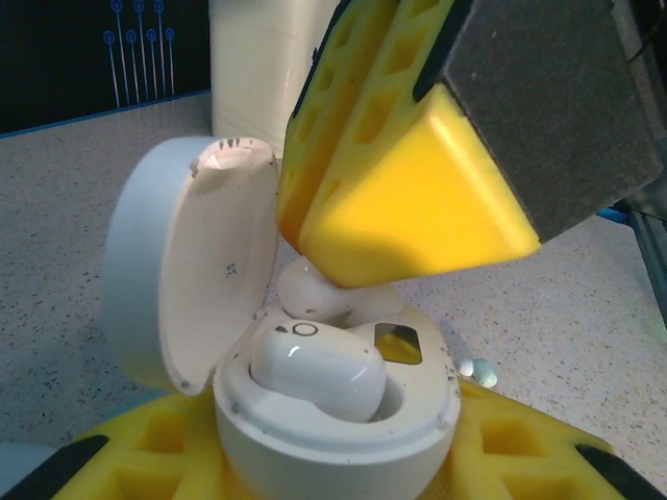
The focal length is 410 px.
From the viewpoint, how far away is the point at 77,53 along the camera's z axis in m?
0.524

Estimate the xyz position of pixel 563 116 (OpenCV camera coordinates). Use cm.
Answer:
(3.7, -2.1, 6.4)

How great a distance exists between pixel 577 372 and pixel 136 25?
69.0cm

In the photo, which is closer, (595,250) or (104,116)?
(595,250)

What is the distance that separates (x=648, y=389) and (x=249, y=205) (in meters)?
0.374

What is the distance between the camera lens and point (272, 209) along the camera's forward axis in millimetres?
93

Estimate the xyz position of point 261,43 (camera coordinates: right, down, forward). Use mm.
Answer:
(-82, -233, 455)

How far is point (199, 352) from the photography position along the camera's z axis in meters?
0.062

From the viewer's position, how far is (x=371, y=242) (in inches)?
2.84

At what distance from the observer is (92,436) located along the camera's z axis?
0.199ft

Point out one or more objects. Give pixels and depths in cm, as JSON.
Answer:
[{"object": "round white charging case", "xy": [344, 443], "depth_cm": 4.9}]

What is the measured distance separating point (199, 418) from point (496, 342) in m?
0.309

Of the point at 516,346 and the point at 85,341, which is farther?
the point at 516,346

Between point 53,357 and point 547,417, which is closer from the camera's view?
point 547,417

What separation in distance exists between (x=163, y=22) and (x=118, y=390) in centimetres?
58.9

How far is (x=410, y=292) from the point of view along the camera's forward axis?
14.21 inches

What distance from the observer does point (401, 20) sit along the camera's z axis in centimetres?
7.3

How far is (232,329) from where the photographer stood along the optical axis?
0.076 m
